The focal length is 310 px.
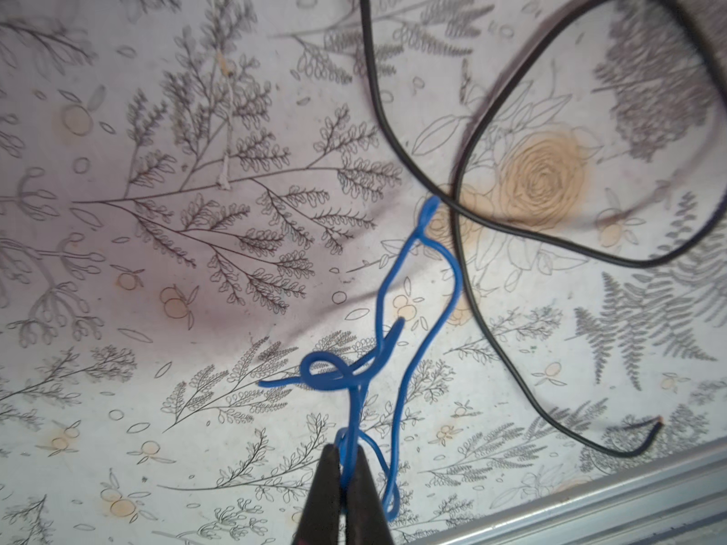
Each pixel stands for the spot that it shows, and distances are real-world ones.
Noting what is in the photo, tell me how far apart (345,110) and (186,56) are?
0.181 feet

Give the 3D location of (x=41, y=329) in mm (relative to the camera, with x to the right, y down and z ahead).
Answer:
(-133, 22, 117)

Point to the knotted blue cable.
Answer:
(326, 383)

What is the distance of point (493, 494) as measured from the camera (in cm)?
18.7

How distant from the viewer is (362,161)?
119 millimetres

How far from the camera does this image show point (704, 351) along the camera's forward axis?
17.6 cm

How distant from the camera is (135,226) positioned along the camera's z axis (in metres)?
0.112

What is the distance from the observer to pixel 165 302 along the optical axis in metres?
0.122

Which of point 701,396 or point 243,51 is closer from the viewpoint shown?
point 243,51

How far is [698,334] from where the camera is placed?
172mm

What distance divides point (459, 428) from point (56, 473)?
205 millimetres

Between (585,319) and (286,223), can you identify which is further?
(585,319)

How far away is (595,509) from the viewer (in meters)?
0.204

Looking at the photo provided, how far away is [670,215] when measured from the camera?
0.485 ft

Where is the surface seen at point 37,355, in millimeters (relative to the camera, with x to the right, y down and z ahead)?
(-138, 33, 119)

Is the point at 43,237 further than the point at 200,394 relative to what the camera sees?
No

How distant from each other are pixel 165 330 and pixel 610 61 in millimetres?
203

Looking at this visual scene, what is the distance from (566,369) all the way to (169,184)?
203 millimetres
